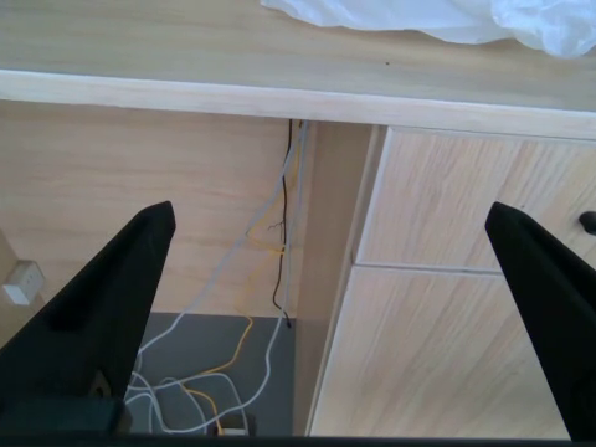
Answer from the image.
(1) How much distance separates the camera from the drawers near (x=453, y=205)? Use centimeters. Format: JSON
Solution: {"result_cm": 28.2}
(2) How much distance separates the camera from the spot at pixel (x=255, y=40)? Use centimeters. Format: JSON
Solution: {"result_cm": 28.4}
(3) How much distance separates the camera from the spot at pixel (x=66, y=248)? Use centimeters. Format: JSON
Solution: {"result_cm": 102.9}
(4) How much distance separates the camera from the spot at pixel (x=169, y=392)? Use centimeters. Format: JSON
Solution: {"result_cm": 104.2}
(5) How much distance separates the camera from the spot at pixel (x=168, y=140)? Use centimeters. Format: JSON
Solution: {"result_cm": 80.5}
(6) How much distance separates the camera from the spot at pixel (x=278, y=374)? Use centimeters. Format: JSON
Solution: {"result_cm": 107.2}
